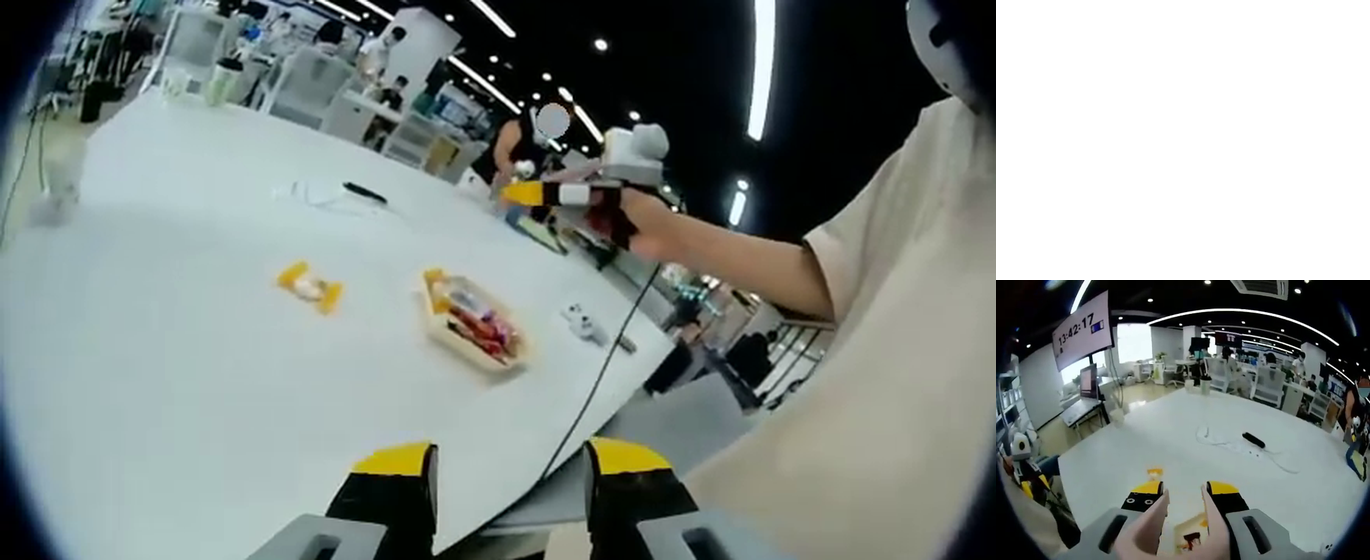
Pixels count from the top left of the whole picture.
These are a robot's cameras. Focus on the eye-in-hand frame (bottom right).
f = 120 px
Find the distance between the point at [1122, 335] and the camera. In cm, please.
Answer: 337.8 centimetres
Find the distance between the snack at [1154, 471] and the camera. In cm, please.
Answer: 36.1 centimetres
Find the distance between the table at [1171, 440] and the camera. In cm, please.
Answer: 50.4 centimetres
